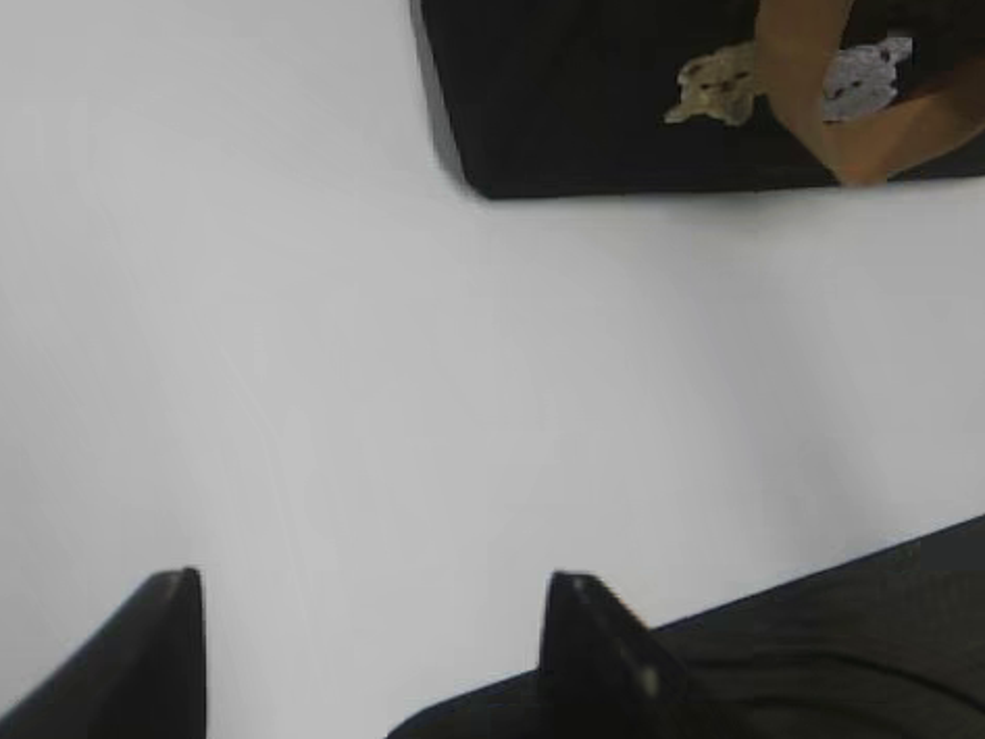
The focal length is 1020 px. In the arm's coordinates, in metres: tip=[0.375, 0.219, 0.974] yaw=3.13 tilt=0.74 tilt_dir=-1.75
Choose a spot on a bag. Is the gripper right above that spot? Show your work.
Bag: pixel (607, 53)
Going straight down, the gripper lands at: (267, 723)
Error right in the picture ~ 0.085 m
Error up in the picture ~ 0.182 m
Picture right, in the arm's axes = (cos(yaw), sin(yaw)) = (cos(3.13), sin(3.13)) = (-1.000, 0.012)
Picture up, in the arm's axes = (-sin(yaw), cos(yaw)) = (-0.012, -1.000)
Move = error right * picture right + error up * picture up = 0.085 * (-1.000, 0.012) + 0.182 * (-0.012, -1.000) = (-0.087, -0.181) m
New position = tip + move = (0.375, 0.219) + (-0.087, -0.181) = (0.288, 0.038) m
Length of the move = sqrt((-0.087)**2 + (-0.181)**2) = 0.201 m
Lined up (within 0.02 m)? 0.201 >= 0.02, so no
